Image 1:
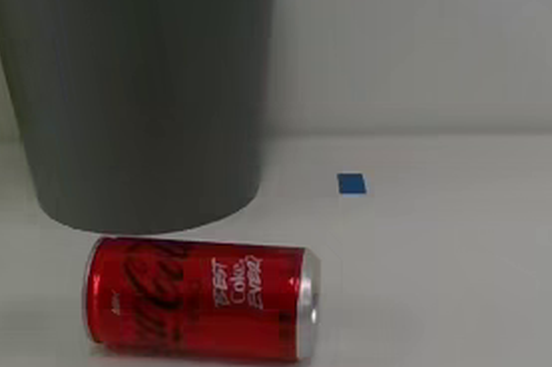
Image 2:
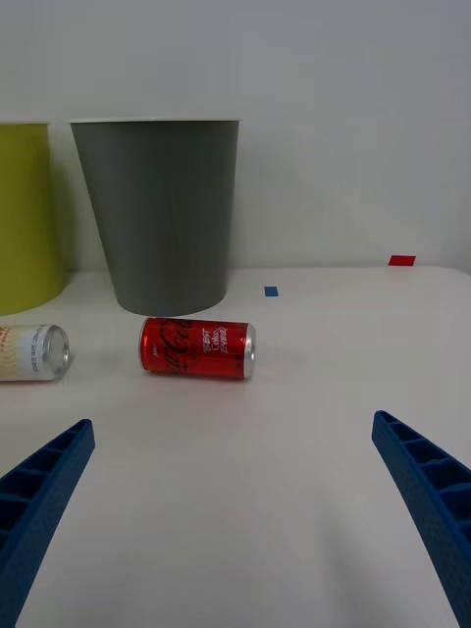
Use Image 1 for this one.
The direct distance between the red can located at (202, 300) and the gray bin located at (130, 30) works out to 7 inches.
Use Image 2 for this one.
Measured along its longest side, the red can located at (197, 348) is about 4 inches.
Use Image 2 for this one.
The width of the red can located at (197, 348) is 2 inches.
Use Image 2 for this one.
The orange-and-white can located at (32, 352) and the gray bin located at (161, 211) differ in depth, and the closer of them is the orange-and-white can.
